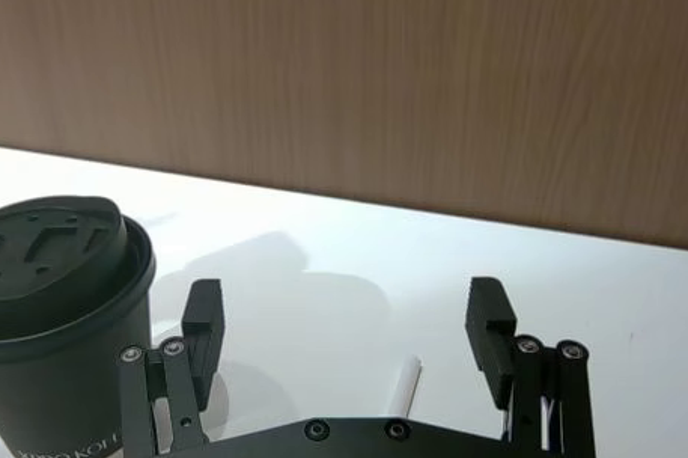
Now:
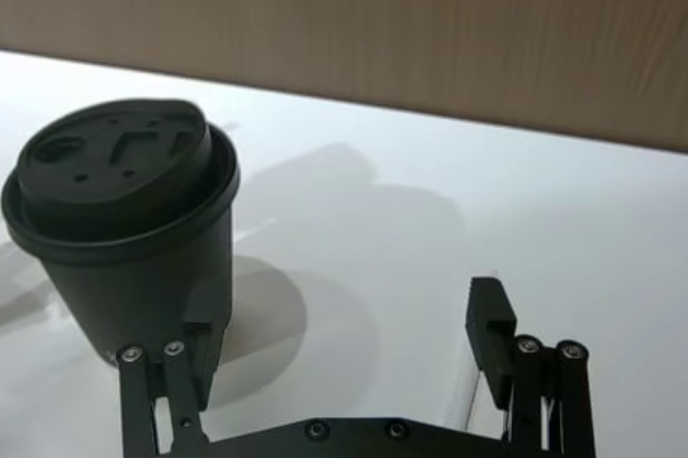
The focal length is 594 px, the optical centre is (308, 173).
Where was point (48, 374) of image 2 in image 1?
out of view
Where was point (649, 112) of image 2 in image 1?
[565, 198]
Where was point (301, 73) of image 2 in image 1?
[242, 162]
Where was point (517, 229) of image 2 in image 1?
[443, 314]
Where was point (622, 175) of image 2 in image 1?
[545, 259]
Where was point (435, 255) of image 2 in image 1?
[363, 342]
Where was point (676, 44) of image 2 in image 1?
[582, 136]
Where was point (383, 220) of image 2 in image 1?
[314, 308]
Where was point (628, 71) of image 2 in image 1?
[542, 161]
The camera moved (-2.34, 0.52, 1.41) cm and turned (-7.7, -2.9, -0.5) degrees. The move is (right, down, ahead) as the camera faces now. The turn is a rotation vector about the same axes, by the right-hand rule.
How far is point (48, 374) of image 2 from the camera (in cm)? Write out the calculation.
In image 1: out of view, so can't triangulate
Depth ≈ 27.2 cm
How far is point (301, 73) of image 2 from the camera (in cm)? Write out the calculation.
In image 1: (242, 162)
Lens distortion: small
Without the rotation = (242, 162) rotated by (7.7, 2.9, 0.5) degrees = (272, 81)
Shift in x = 272 - 301 = -29 px
Pixels from centre = 272 - 308 = -36 px
Depth = (focal length × move right - pixels from centre × move ahead) / shift = (594 × (-2.34) - (-36) × 1.41) / (-29) = (-1389.96 - (-50.76)) / (-29) = -1339.2 / (-29) = 46.2 cm
